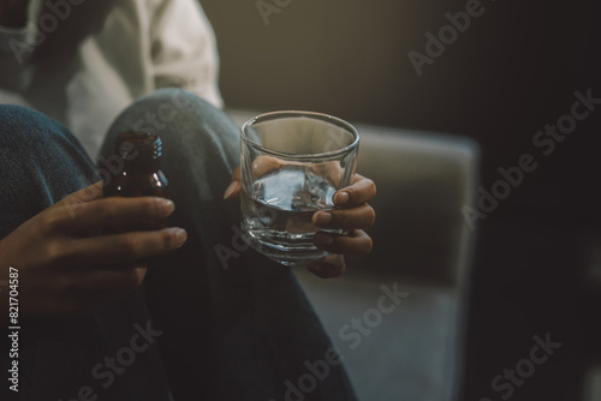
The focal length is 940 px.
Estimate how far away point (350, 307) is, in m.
0.929
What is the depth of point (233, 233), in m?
0.731
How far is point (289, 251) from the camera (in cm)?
65.0
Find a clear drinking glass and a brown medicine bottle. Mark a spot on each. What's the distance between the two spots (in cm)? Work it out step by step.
Clear drinking glass: pixel (292, 179), depth: about 65.2 cm
Brown medicine bottle: pixel (138, 171), depth: about 57.4 cm
Offset in the image plane: about 9.3 cm
Depth offset = 65.2 - 57.4 = 7.8 cm
Total distance = sqrt(offset in the image plane^2 + depth offset^2) = sqrt(9.3^2 + 7.8^2) = 12.1 cm
